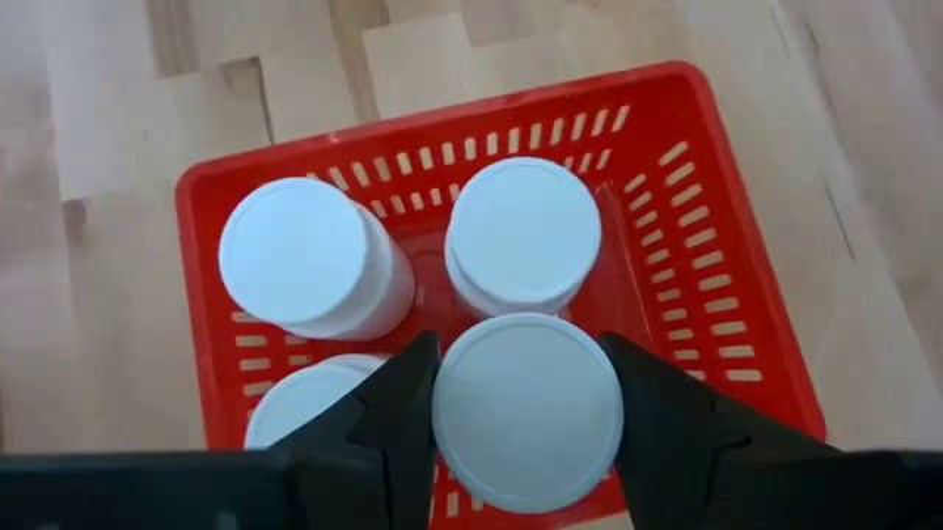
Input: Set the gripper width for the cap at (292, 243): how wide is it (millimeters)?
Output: 35 mm
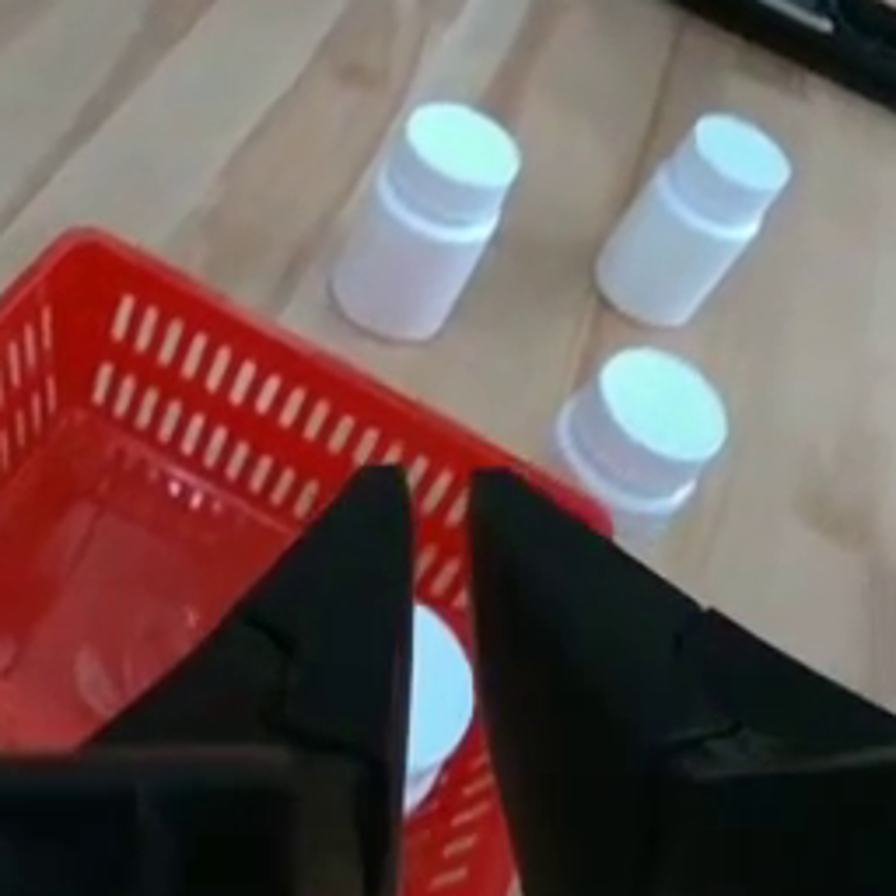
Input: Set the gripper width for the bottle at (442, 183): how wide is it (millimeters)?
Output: 38 mm
